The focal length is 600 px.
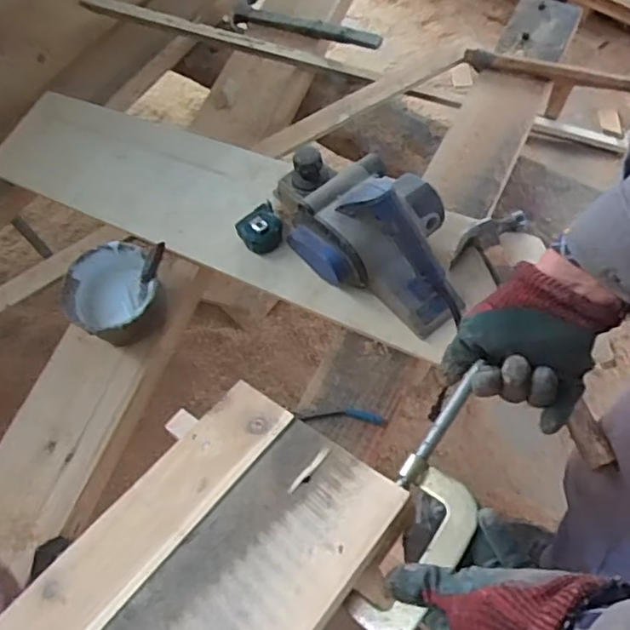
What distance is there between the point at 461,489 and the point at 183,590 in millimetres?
223

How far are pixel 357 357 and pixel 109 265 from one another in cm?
38.8

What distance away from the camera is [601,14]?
1.740 meters

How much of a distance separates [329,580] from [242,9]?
1130 mm

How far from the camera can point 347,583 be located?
16.99 inches

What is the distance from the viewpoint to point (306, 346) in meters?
1.427

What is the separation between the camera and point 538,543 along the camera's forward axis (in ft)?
3.731

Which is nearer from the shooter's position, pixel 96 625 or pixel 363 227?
pixel 96 625

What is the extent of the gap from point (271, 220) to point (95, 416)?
38.0 centimetres

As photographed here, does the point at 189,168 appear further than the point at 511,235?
Yes

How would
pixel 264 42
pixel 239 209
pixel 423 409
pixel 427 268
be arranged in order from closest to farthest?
pixel 427 268
pixel 239 209
pixel 264 42
pixel 423 409

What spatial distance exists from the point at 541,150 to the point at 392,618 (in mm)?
1381

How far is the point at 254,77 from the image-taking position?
3.728 ft

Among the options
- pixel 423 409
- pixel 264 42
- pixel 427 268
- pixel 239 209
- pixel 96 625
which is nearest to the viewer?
pixel 96 625

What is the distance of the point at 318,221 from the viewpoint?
2.702 ft

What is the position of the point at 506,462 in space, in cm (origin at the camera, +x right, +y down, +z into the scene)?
(39.7, 30.5, 124.9)

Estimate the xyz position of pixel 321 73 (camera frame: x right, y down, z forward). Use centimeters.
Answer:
(1.2, -45.6, 114.2)

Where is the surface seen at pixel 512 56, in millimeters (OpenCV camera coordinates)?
(345, -452, 1059)

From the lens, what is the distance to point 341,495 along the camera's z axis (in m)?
0.466

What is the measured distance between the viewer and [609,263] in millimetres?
418

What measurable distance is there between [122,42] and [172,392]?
74.8cm

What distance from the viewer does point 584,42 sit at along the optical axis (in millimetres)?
1775

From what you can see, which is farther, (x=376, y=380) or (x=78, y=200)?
(x=78, y=200)
